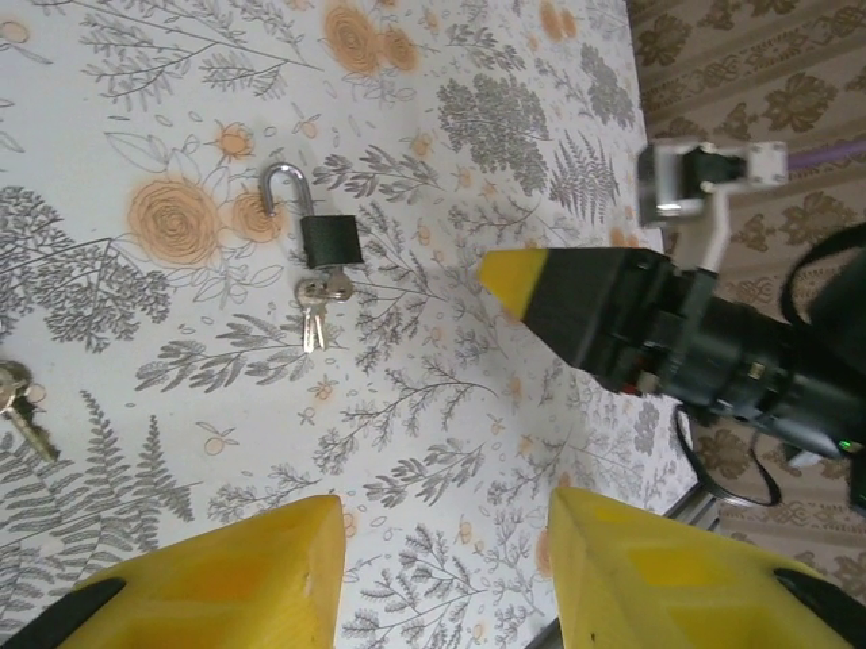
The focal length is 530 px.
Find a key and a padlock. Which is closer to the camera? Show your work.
Key: at (16, 409), depth ≈ 19.0 cm
Padlock: at (332, 244), depth ≈ 28.7 cm
Comparison: 19.0 < 28.7
Answer: key
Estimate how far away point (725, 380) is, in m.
0.25
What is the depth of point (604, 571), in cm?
6.1
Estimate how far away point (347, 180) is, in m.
0.32
